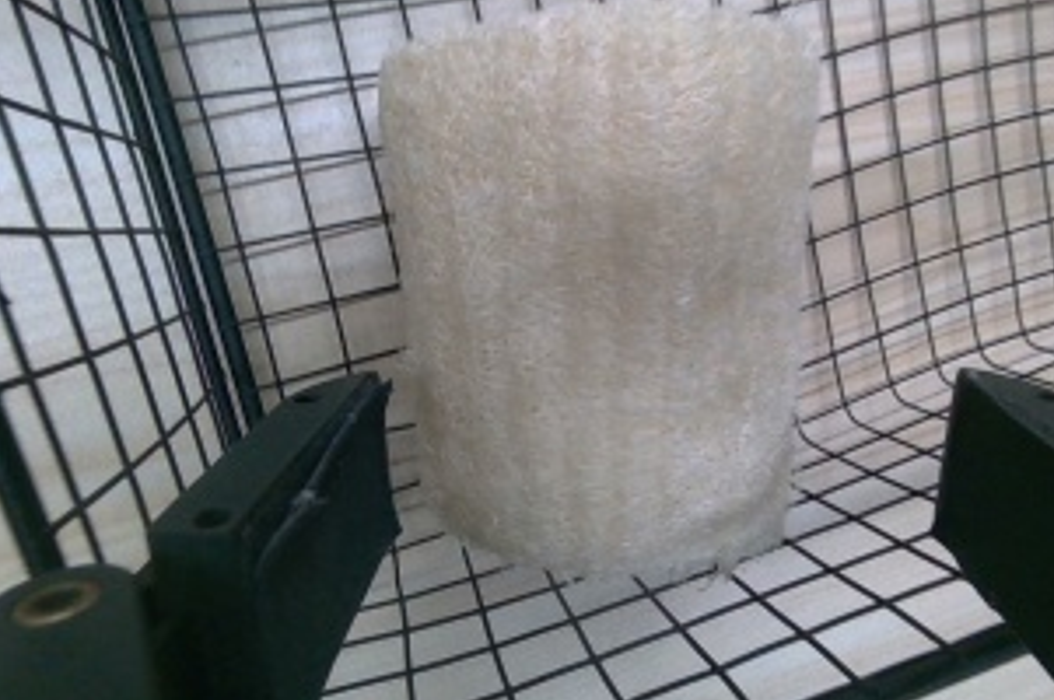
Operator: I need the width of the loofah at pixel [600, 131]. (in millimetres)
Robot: 57 mm
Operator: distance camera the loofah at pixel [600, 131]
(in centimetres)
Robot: 9.2 cm
